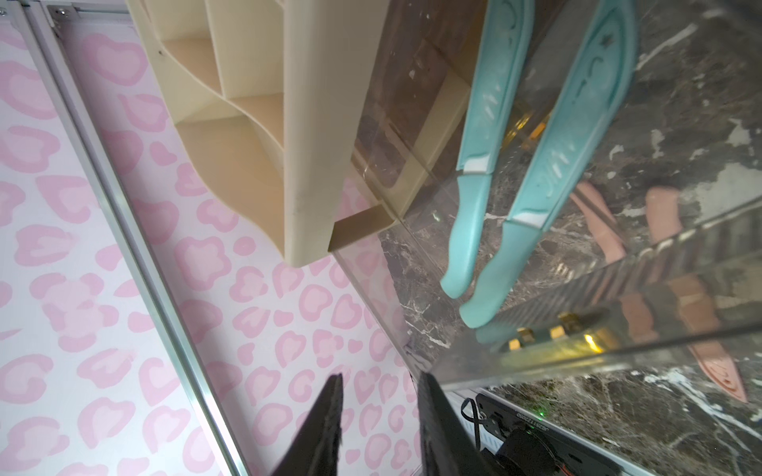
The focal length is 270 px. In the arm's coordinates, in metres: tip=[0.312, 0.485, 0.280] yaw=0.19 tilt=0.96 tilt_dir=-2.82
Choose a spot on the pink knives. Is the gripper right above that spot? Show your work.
Pink knives: at (660, 214)
Spot straight below the gripper: (639, 199)
Error right in the image ≈ 0.017 m
Error up in the image ≈ -0.004 m
Image right, in the arm's axes = (cos(yaw), sin(yaw)) = (cos(0.19), sin(0.19)) = (0.982, 0.189)
Image up, in the arm's axes = (-sin(yaw), cos(yaw)) = (-0.189, 0.982)
Move = error right × image right + error up × image up = 0.017 × (0.982, 0.189) + (-0.004) × (-0.189, 0.982) = (0.017, -0.001) m
New position = tip + move = (0.312, 0.485) + (0.017, -0.001) = (0.329, 0.484) m
Distance to move = √(0.017² + (-0.001)²) = 0.017 m
Lined up (within 0.02 m)? 0.017 < 0.02, so yes
